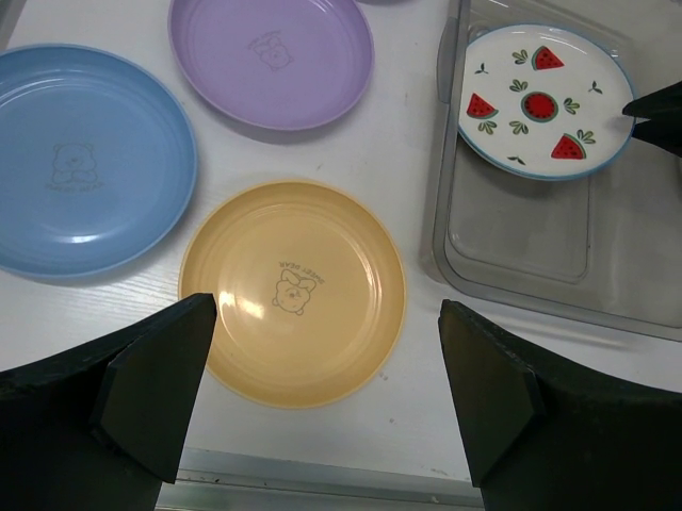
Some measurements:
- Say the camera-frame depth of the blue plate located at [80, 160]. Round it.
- 35 centimeters.
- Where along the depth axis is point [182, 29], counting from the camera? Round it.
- 39 centimeters.
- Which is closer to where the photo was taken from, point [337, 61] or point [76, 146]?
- Point [76, 146].
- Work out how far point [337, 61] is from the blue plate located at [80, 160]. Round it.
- 26 centimeters.
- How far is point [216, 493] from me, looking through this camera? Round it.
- 34 centimeters.
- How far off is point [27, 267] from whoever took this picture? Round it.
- 32 centimeters.
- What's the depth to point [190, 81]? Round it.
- 37 centimeters.
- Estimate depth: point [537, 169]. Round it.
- 44 centimeters.
